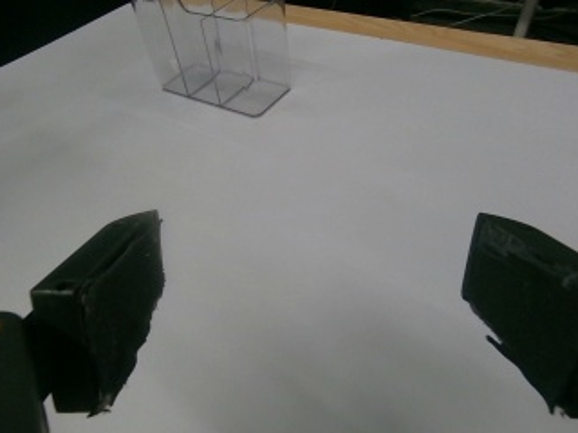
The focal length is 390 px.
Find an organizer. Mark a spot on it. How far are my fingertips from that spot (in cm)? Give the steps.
Where the fingertips would meet: pixel (304, 246), depth: about 11.2 cm
Organizer: pixel (217, 40), depth: about 31.0 cm
Forward = object depth - fingertip depth = 31.0 - 11.2 = 19.8 cm
Right of the fingertips: about -5.3 cm
Down from the fingertips: about -14.9 cm
Distance = sqrt(forward^2 + right^2 + down^2) = sqrt(19.8^2 + (-5.3)^2 + (-14.9)^2) = 25.3 cm
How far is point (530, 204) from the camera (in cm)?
25.1
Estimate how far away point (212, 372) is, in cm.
20.2
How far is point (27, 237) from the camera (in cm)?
28.1
